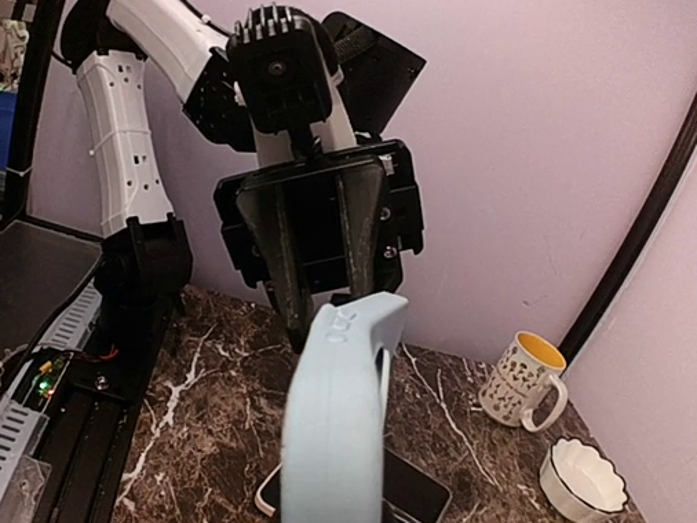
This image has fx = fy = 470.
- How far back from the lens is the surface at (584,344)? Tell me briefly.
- 850mm, roughly.
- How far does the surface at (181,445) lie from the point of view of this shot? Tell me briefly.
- 400mm, roughly.
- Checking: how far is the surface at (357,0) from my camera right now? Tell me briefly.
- Roughly 566mm from the viewpoint.
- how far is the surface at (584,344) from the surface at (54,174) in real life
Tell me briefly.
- Just about 986mm.
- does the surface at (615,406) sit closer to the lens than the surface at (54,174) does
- nope
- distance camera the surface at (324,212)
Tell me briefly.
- Around 226mm.
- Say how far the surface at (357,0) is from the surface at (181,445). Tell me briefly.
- Approximately 572mm.
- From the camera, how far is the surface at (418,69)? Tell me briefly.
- Looks like 274mm.
